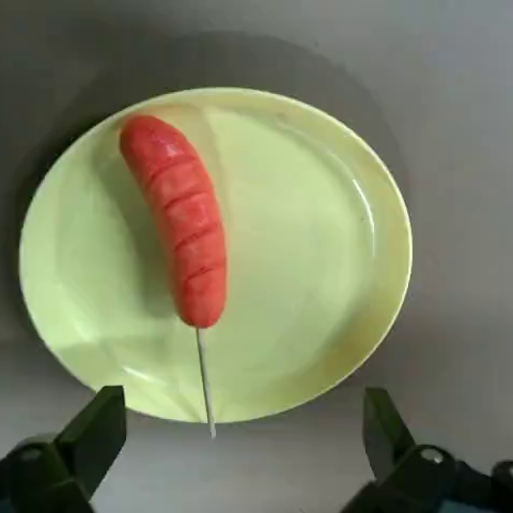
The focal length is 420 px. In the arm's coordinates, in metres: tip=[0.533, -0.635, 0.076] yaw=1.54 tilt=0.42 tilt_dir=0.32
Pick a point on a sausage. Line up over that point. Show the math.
Sausage: pixel (182, 220)
Where the gripper would land: (233, 284)
Error right in the picture ≈ -0.021 m
Error up in the picture ≈ 0.051 m
Picture right, in the arm's axes = (cos(yaw), sin(yaw)) = (cos(1.54), sin(1.54)) = (0.031, 1.000)
Picture up, in the arm's axes = (-sin(yaw), cos(yaw)) = (-1.000, 0.031)
Move = error right · picture right + error up · picture up = -0.021 · (0.031, 1.000) + 0.051 · (-1.000, 0.031) = (-0.052, -0.019) m
New position = tip + move = (0.533, -0.635) + (-0.052, -0.019) = (0.481, -0.654) m
Length of the move = √((-0.052)² + (-0.019)²) = 0.055 m
Lined up before the move (within 0.02 m)? 0.055 ≥ 0.02, so no
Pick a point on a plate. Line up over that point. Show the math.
Plate: pixel (320, 310)
Where the gripper would land: (233, 284)
Error right in the picture ≈ 0.049 m
Error up in the picture ≈ -0.022 m
Picture right, in the arm's axes = (cos(yaw), sin(yaw)) = (cos(1.54), sin(1.54)) = (0.031, 1.000)
Picture up, in the arm's axes = (-sin(yaw), cos(yaw)) = (-1.000, 0.031)
Move = error right · picture right + error up · picture up = 0.049 · (0.031, 1.000) + (-0.022) · (-1.000, 0.031) = (0.024, 0.048) m
New position = tip + move = (0.533, -0.635) + (0.024, 0.048) = (0.557, -0.587) m
Length of the move = √(0.024² + 0.048²) = 0.054 m
Lined up before the move (within 0.02 m)? 0.054 ≥ 0.02, so no
